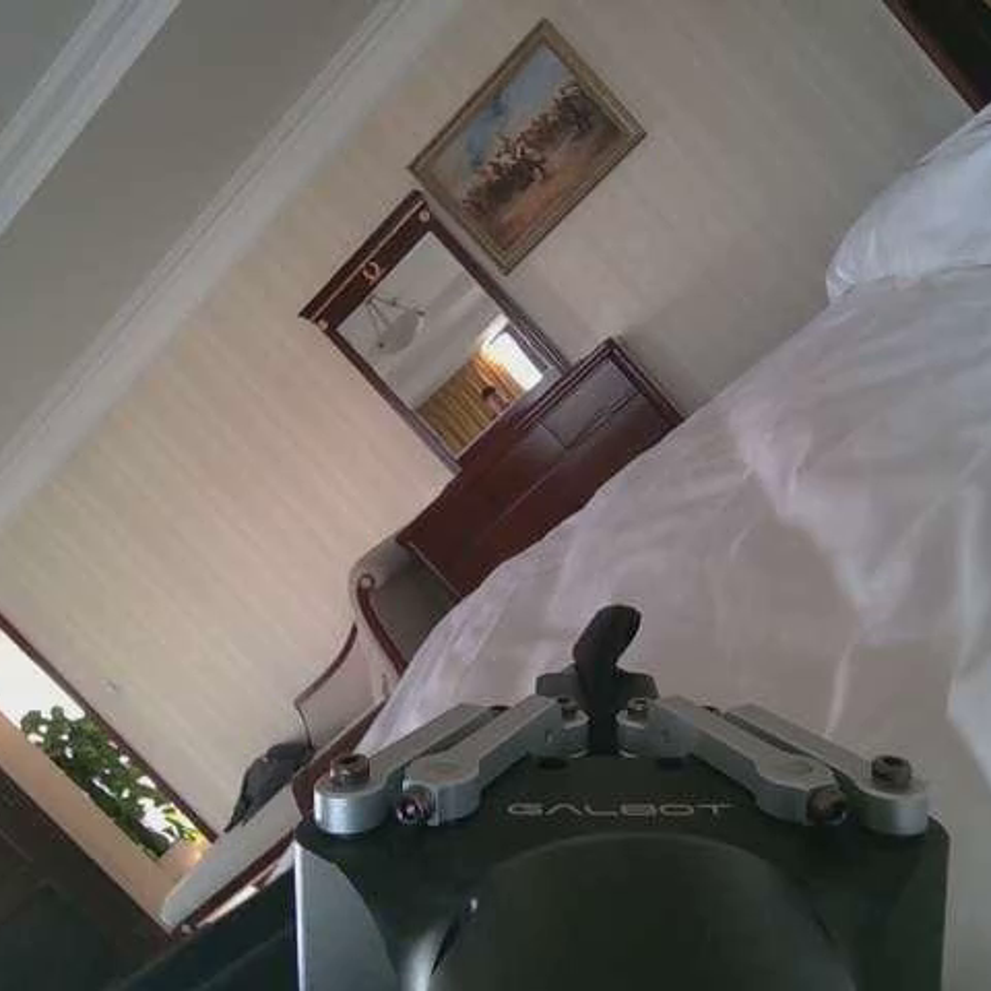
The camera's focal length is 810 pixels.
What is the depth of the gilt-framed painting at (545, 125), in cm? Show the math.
True size ~ 79.3 cm
Edge pixels: (455, 216), (595, 76)
Size in pixels = sqrt((595 - 455)**2 + (216 - 76)**2) = 198 px
Depth = focal length * true size / size in pixels = 810 * 79.3 / 198 = 324.4 cm
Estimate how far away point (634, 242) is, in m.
3.359
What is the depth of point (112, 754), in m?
4.780
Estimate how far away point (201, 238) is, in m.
3.562
